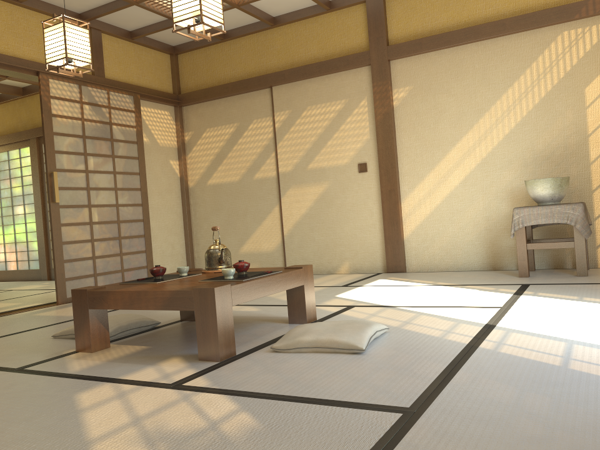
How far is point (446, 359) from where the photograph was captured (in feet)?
7.71

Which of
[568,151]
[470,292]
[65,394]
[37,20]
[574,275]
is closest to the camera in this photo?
[65,394]

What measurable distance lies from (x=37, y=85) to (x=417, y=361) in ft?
26.4

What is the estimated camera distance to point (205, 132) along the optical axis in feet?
23.2

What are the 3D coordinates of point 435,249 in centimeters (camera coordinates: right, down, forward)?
(139, 25, 569)

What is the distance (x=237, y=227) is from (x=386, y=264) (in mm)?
2022

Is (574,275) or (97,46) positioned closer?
(574,275)

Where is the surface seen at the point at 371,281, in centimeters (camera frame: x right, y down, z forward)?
(67, 53, 522)

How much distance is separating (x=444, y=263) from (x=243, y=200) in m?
2.56

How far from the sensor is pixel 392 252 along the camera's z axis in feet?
19.1

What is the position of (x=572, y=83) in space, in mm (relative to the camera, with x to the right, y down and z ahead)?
(2462, -1278, 5014)

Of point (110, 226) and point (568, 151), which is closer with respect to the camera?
point (568, 151)

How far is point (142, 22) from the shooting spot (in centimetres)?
624

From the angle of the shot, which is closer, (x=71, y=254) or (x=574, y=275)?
(x=574, y=275)

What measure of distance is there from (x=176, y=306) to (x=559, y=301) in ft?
7.69

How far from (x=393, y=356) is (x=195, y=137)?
5295 mm

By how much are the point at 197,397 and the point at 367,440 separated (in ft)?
2.56

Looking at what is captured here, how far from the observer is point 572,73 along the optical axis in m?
5.02

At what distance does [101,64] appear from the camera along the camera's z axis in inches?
239

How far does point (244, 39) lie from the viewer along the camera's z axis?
21.9 ft

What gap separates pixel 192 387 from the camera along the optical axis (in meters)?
2.22

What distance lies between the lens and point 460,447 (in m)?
1.48

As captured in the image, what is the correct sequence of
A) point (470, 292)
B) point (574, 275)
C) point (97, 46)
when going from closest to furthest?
point (470, 292) < point (574, 275) < point (97, 46)
